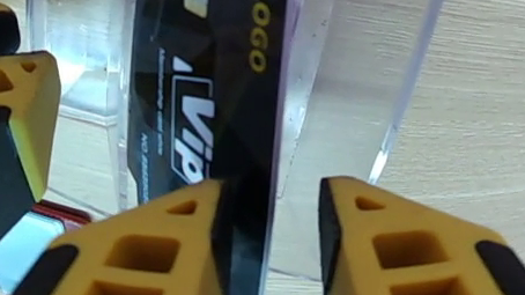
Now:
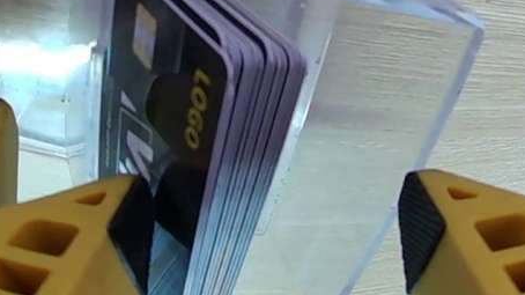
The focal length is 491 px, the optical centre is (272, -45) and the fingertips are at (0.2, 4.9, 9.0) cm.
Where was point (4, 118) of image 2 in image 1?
[48, 65]
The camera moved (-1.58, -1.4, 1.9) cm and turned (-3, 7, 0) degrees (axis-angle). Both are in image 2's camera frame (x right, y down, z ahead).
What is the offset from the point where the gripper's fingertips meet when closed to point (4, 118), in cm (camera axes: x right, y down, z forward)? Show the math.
Same point in image 1: (48, 65)
Lens distortion: too large to triangulate
Estimated depth: about 9.8 cm
Right of the camera: about -6.4 cm
Down from the camera: about 3.9 cm
From the fingertips = (right, down, depth) - fingertips = (-6.4, 3.9, 9.8) - (0.2, 4.9, 9.0) = (-6.6, -1.0, 0.8) cm
Between the fingers? no
